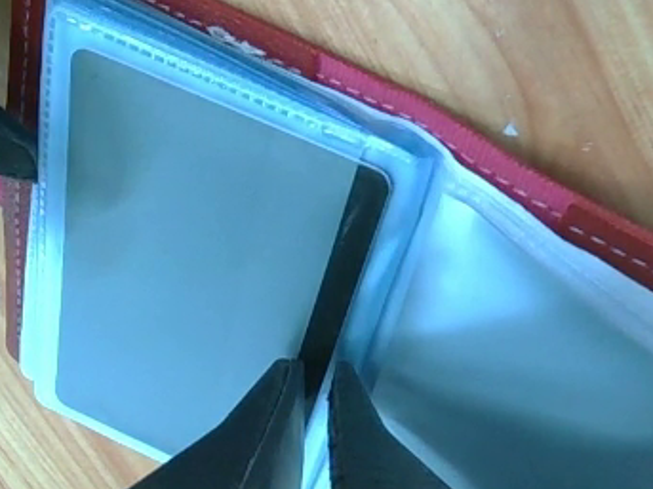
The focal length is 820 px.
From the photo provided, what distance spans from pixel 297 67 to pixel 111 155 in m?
0.04

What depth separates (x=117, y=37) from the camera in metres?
0.13

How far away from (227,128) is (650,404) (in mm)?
76

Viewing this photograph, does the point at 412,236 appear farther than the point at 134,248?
No

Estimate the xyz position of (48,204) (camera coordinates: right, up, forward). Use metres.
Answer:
(-0.050, 0.007, 0.150)

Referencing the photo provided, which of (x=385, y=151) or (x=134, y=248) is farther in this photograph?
(x=134, y=248)

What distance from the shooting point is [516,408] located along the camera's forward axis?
12.8 centimetres

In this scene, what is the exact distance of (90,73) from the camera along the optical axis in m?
0.13

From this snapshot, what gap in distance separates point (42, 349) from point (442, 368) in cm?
8.8

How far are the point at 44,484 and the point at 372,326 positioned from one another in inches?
5.39

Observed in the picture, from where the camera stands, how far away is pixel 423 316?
0.13 m

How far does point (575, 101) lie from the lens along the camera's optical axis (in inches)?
4.38

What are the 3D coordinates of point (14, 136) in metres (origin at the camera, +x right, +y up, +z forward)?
(-0.054, 0.019, 0.143)

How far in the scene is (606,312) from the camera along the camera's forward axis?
0.379 ft

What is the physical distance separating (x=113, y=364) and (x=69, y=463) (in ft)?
0.21

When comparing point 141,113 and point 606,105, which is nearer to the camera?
point 606,105

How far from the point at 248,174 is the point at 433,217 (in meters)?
0.03

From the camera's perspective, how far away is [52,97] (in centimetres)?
13.6

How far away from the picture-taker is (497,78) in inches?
4.54

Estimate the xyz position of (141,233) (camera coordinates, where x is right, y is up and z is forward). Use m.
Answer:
(-0.032, 0.002, 0.145)

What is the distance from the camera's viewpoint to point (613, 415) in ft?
0.40
